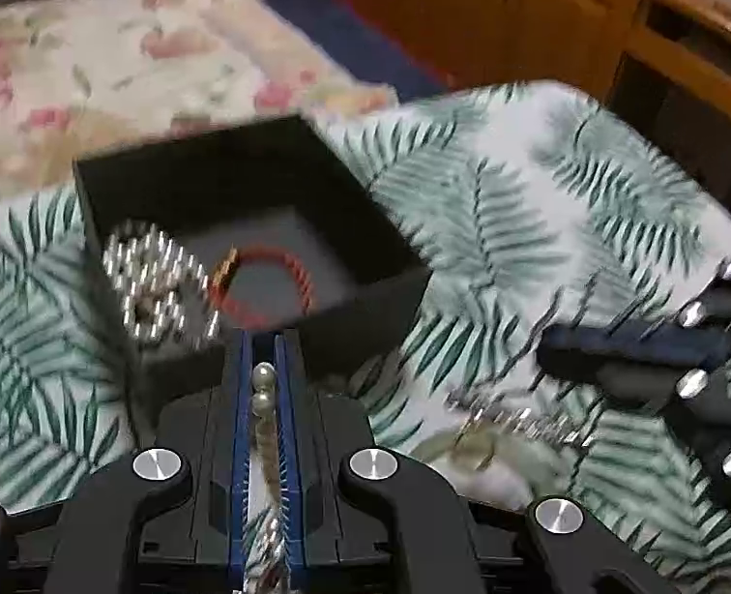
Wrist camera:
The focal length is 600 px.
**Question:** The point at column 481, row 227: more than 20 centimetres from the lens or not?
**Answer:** Yes.

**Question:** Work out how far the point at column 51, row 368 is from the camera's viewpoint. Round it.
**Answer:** 24 centimetres.

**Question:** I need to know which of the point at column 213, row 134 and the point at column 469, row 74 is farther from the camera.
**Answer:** The point at column 469, row 74.

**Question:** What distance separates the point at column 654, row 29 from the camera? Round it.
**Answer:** 118 centimetres.

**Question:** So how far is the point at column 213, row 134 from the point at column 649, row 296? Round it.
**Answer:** 28 centimetres.

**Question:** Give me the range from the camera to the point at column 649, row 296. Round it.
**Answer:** 35 centimetres.

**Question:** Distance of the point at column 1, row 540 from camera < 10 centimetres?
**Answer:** Yes.

